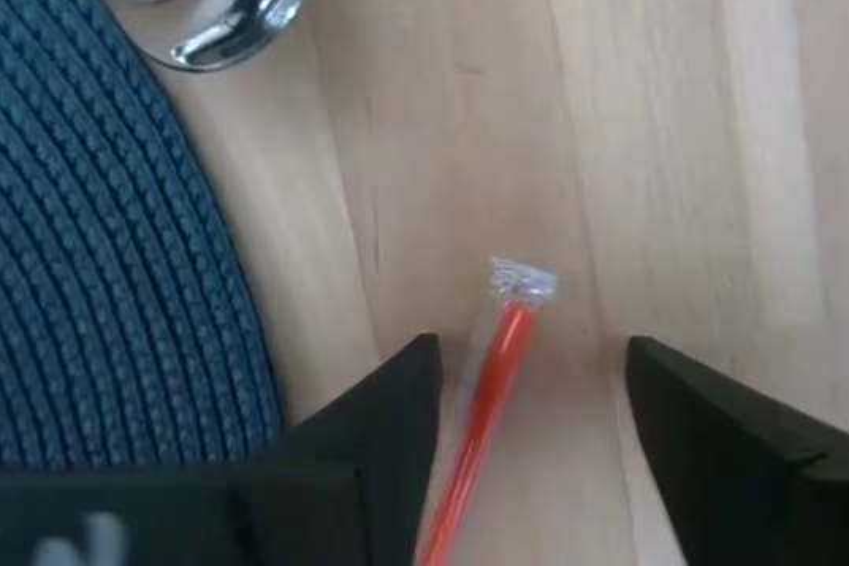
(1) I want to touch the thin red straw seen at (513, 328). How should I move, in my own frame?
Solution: left 0.1 in, up 0.4 in, back 0.2 in
